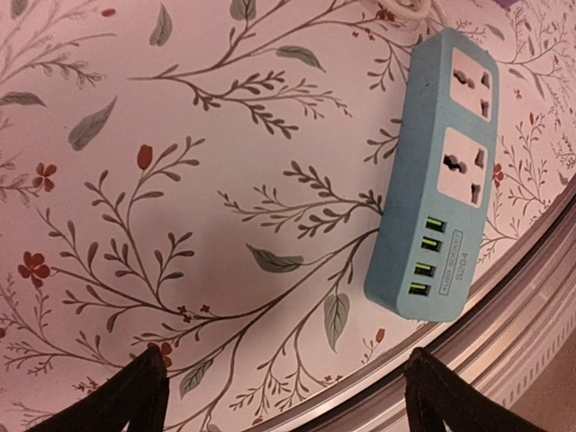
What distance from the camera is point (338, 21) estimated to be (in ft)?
0.490

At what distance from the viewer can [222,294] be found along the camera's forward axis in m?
0.140

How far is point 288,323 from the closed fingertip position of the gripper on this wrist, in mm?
55

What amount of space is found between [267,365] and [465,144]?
153 millimetres

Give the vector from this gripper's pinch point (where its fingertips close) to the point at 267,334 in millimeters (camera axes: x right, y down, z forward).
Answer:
(-9, 9, 53)

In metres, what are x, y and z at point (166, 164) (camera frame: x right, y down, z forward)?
(-0.054, -0.021, 0.132)

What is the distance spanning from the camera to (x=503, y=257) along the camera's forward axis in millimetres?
190

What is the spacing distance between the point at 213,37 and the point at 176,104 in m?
0.040

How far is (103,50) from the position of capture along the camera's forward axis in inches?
4.76

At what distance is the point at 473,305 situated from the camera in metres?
0.200

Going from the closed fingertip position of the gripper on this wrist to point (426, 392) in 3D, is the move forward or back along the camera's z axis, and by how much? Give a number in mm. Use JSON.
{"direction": "back", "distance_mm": 17}

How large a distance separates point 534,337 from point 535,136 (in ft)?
0.598

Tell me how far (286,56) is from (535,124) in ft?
0.722

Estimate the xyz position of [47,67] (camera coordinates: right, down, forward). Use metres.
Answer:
(-0.123, -0.074, 0.113)

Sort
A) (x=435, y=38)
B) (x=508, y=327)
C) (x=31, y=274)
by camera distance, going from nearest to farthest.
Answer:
(x=31, y=274), (x=435, y=38), (x=508, y=327)

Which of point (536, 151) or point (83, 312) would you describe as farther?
point (536, 151)

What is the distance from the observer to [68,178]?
12.0cm

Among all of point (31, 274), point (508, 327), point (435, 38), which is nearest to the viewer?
point (31, 274)

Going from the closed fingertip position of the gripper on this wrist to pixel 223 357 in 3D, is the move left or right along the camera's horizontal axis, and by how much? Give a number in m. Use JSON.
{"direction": "left", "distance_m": 0.031}

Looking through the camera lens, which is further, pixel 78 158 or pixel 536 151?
pixel 536 151

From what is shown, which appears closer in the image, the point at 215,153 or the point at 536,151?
the point at 215,153

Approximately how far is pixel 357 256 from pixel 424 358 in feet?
0.253

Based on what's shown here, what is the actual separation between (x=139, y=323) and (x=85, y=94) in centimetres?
11.5

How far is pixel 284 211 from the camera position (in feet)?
0.477

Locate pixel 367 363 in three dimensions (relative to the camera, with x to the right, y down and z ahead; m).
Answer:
(0.048, 0.089, 0.160)

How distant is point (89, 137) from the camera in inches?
4.81

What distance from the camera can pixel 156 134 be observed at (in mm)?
130
